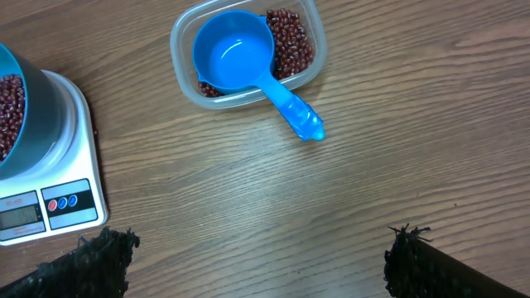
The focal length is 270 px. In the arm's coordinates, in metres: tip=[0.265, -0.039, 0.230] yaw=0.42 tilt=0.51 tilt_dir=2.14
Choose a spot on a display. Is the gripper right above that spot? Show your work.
Display: pixel (15, 218)
Where the gripper would land: (279, 191)
Offset right in the picture ≈ -0.343 m
Offset up in the picture ≈ -0.041 m
Picture right, in the arm's axes = (cos(yaw), sin(yaw)) = (cos(0.42), sin(0.42)) = (0.913, 0.408)
Picture up, in the arm's axes = (-sin(yaw), cos(yaw)) = (-0.408, 0.913)
Move = offset right × picture right + offset up × picture up = -0.343 × (0.913, 0.408) + (-0.041) × (-0.408, 0.913) = (-0.296, -0.177) m
New position = tip + move = (0.265, -0.039) + (-0.296, -0.177) = (-0.031, -0.216) m
Length of the move = √((-0.296)² + (-0.177)²) = 0.345 m
Lined up (within 0.02 m)? 0.345 ≥ 0.02, so no
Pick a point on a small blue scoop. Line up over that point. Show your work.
Small blue scoop: pixel (234, 38)
Where the gripper would land: (279, 191)
Offset right in the picture ≈ -0.053 m
Offset up in the picture ≈ 0.181 m
Picture right, in the arm's axes = (cos(yaw), sin(yaw)) = (cos(0.42), sin(0.42)) = (0.913, 0.408)
Picture up, in the arm's axes = (-sin(yaw), cos(yaw)) = (-0.408, 0.913)
Move = offset right × picture right + offset up × picture up = -0.053 × (0.913, 0.408) + 0.181 × (-0.408, 0.913) = (-0.122, 0.144) m
New position = tip + move = (0.265, -0.039) + (-0.122, 0.144) = (0.143, 0.105) m
Length of the move = √((-0.122)² + 0.144²) = 0.189 m
Already lined up (within 0.02 m)? 0.189 ≥ 0.02, so no
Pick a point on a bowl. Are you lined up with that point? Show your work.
Bowl: pixel (197, 15)
Where the gripper would land: (279, 191)
Offset right in the picture ≈ -0.088 m
Offset up in the picture ≈ 0.194 m
Picture right, in the arm's axes = (cos(yaw), sin(yaw)) = (cos(0.42), sin(0.42)) = (0.913, 0.408)
Picture up, in the arm's axes = (-sin(yaw), cos(yaw)) = (-0.408, 0.913)
Move = offset right × picture right + offset up × picture up = -0.088 × (0.913, 0.408) + 0.194 × (-0.408, 0.913) = (-0.159, 0.141) m
New position = tip + move = (0.265, -0.039) + (-0.159, 0.141) = (0.106, 0.102) m
Length of the move = √((-0.159)² + 0.141²) = 0.213 m
Lined up (within 0.02 m)? 0.213 ≥ 0.02, so no
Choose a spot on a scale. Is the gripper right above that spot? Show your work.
Scale: pixel (52, 201)
Where the gripper would land: (279, 191)
Offset right in the picture ≈ -0.291 m
Offset up in the picture ≈ -0.018 m
Picture right, in the arm's axes = (cos(yaw), sin(yaw)) = (cos(0.42), sin(0.42)) = (0.913, 0.408)
Picture up, in the arm's axes = (-sin(yaw), cos(yaw)) = (-0.408, 0.913)
Move = offset right × picture right + offset up × picture up = -0.291 × (0.913, 0.408) + (-0.018) × (-0.408, 0.913) = (-0.258, -0.135) m
New position = tip + move = (0.265, -0.039) + (-0.258, -0.135) = (0.007, -0.174) m
Length of the move = √((-0.258)² + (-0.135)²) = 0.291 m
Lined up (within 0.02 m)? 0.291 ≥ 0.02, so no
